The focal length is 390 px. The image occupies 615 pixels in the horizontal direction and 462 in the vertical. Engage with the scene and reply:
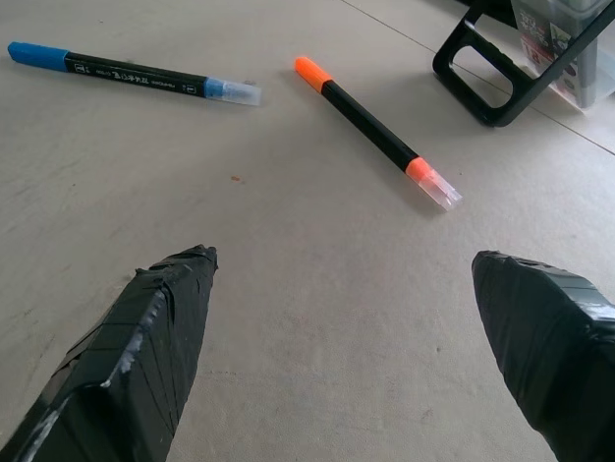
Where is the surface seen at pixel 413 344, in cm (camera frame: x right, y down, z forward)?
(4.3, 4.6, 16.0)

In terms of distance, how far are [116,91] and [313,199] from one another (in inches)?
5.22

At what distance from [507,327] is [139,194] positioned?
16.2 centimetres

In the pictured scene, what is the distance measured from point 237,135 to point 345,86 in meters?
0.090

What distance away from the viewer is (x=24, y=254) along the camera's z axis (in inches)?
6.26

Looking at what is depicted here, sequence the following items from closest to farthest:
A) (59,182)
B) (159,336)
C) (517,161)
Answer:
(159,336)
(59,182)
(517,161)

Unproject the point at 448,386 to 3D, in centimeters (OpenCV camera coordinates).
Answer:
(5.4, 5.9, 15.1)

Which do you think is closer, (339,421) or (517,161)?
(339,421)

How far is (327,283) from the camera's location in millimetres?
172

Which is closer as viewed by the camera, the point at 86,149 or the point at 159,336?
the point at 159,336

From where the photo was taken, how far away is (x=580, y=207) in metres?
0.222

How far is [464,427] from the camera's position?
142mm

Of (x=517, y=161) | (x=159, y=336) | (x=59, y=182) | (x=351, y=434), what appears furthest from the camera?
(x=517, y=161)

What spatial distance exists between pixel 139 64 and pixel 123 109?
0.145 feet

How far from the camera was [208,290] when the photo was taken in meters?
0.100

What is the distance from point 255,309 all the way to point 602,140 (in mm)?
268

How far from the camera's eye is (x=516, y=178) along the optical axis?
23.1cm

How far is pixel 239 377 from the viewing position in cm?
14.2

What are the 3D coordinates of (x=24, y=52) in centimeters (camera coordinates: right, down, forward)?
(-16.4, -10.3, 22.4)

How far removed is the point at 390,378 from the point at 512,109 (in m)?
0.202

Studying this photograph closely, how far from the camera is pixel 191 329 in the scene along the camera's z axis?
0.084 metres

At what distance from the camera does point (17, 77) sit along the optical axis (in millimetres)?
220

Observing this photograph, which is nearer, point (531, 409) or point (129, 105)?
point (531, 409)
